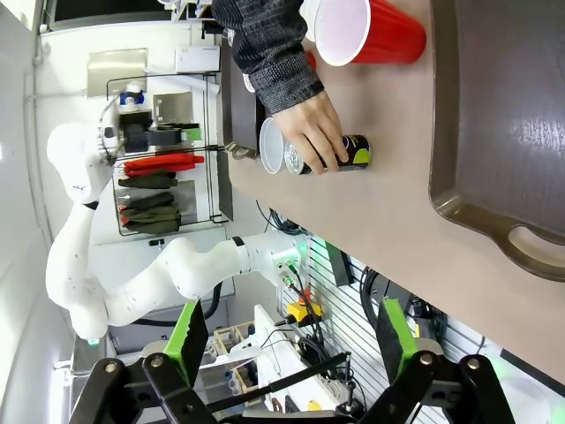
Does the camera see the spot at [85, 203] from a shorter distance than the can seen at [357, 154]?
no
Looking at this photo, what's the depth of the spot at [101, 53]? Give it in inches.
Around 125.1 inches.
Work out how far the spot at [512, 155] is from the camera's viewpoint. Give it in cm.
Roughly 25.1 centimetres from the viewpoint.
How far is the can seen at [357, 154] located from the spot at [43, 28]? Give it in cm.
It comes to 457.6 centimetres.
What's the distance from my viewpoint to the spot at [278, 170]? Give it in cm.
The camera is 63.6 centimetres from the spot at [278, 170].
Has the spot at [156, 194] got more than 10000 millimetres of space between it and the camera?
no
